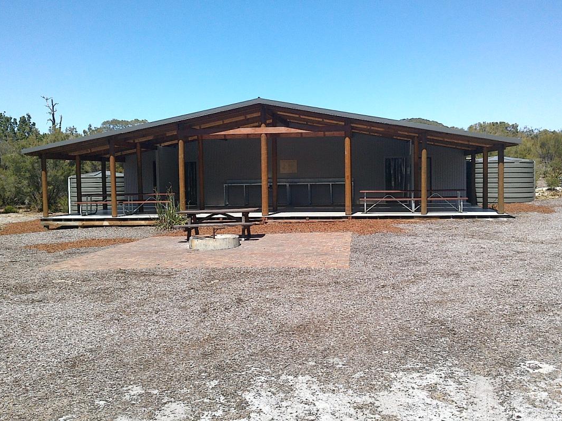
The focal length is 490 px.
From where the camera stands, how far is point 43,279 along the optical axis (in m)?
6.26

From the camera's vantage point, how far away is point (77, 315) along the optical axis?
454cm

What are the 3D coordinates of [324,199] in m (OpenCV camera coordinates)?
(1.61, -0.40, 18.12)

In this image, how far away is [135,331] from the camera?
4003 millimetres

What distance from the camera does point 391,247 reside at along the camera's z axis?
837 cm

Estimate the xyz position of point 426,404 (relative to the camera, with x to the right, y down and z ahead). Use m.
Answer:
(0.77, 1.02, 2.59)

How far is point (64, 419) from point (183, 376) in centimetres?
72

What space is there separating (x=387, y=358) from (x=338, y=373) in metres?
0.42

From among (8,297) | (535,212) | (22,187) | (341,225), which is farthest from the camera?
(22,187)

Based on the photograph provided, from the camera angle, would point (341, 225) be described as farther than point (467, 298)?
Yes

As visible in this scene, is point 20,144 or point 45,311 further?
point 20,144

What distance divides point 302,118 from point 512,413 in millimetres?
13014

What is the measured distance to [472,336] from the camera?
3.66m

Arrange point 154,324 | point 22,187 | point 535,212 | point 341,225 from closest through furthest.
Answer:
point 154,324 < point 341,225 < point 535,212 < point 22,187

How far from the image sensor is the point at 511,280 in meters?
5.59

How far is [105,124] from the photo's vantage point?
79.1 meters

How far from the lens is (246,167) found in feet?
59.9

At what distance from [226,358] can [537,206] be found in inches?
651

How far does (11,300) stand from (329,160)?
1366 cm

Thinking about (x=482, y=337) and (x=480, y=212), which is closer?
(x=482, y=337)

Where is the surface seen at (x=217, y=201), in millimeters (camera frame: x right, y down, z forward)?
(-2399, -351, 18765)

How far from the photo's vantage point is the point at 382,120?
497 inches

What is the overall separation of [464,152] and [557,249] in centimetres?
974
